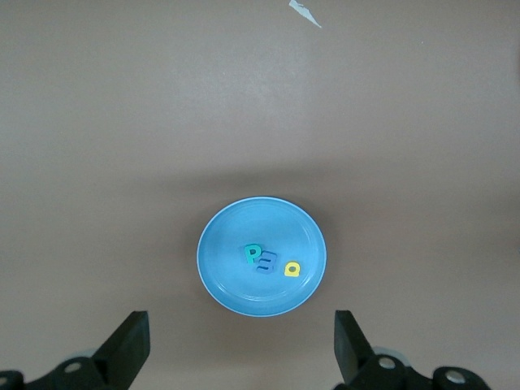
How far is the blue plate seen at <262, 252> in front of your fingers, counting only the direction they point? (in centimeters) The remaining forward travel before the fingers are even with the blue plate seen at <262, 252> is 32.7 centimeters.
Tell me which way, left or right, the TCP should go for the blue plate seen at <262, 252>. From the hand's current position, the blue plate seen at <262, 252> is to the right.
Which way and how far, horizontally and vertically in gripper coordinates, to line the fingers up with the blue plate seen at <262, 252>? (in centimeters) The in-plane displacement from the gripper axis to the blue plate seen at <262, 252> amounts to 1.0 centimeters right and 5.1 centimeters down.
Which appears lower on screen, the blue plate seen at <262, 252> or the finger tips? The finger tips are lower in the picture.
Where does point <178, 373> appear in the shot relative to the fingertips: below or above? Point <178, 373> appears below the fingertips in the shot.
